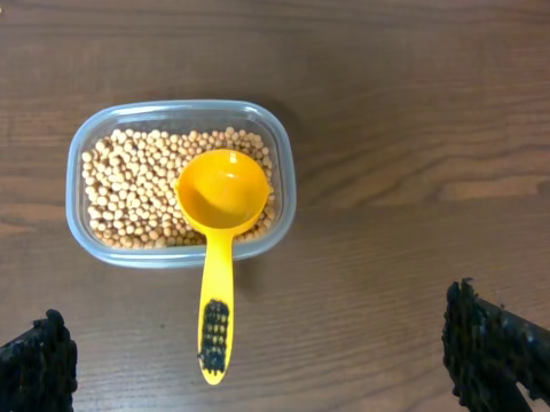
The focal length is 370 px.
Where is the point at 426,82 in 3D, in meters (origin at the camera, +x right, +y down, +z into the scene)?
(0.156, -0.128, 0.396)

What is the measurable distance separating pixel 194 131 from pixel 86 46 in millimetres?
170

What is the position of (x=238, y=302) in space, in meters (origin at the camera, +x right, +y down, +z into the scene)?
(-0.031, 0.082, 0.314)

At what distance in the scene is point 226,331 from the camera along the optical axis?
0.227 meters

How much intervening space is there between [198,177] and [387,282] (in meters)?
0.190

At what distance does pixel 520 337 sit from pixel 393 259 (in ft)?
0.916

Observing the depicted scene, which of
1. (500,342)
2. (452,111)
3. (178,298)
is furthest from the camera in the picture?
(452,111)

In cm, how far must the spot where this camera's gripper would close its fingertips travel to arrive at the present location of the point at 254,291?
22.7

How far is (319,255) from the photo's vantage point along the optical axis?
1.095 ft

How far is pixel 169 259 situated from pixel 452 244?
25.7cm

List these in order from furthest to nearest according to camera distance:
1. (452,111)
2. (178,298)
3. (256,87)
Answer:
(452,111)
(256,87)
(178,298)

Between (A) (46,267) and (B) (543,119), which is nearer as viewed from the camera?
(A) (46,267)

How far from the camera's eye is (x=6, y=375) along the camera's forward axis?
0.227 ft

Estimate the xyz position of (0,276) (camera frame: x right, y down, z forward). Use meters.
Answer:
(-0.229, 0.059, 0.291)

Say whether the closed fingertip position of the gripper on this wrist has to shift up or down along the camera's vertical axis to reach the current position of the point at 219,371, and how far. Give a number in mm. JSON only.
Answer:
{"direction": "down", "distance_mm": 64}

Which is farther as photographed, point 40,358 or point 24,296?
point 24,296

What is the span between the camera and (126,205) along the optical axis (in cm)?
26.7

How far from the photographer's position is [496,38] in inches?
16.69

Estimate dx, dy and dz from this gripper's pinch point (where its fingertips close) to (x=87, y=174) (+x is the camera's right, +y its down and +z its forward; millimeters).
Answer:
(-124, -57, 158)

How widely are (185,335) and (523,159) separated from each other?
365 mm

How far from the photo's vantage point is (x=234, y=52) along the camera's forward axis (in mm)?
373

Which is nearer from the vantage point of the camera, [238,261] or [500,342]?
[500,342]

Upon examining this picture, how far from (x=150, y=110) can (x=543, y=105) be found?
399 mm

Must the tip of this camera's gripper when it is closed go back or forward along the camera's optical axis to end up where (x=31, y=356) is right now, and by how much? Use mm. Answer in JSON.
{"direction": "back", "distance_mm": 18}

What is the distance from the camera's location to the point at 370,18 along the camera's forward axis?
1.337ft

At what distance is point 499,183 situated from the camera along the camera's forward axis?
37.7 cm

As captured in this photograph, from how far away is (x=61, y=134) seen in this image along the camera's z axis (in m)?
0.327
